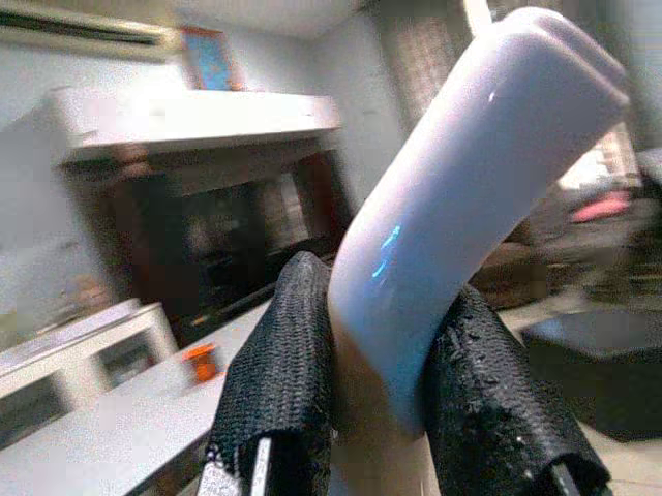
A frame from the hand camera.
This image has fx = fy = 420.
Q: Tell me the distance between the surface at [336, 354] and the surface at [350, 432].
A: 1.6 centimetres
Q: Compute the depth of the surface at [491, 162] in camera coordinates.
Options: 2.6 centimetres | 10.0 centimetres | 6.3 centimetres | 4.0 centimetres
A: 6.3 centimetres
Q: What is the direct line distance between the surface at [451, 285] and the surface at [491, 162]?
A: 2.0 centimetres
